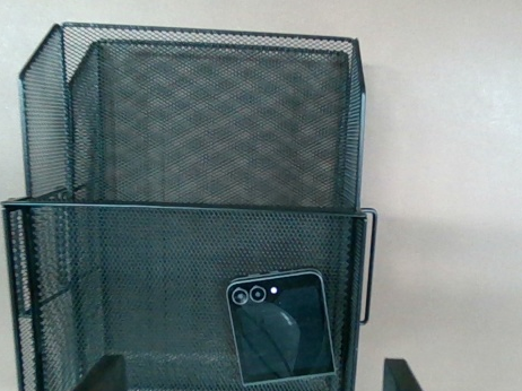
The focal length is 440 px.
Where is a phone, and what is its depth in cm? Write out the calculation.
Pixel: (278, 309)
Edge pixels: (272, 272), (287, 379)
Span in the image = sqrt((287 - 272)**2 + (379 - 272)**2) = 108 px
Real span ~ 9.4 cm
Depth = focal length * real span / span in the image = 440 * 9.4 / 108 = 38.3 cm
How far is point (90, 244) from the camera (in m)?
0.423
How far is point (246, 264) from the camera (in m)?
0.452
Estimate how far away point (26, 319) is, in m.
0.327
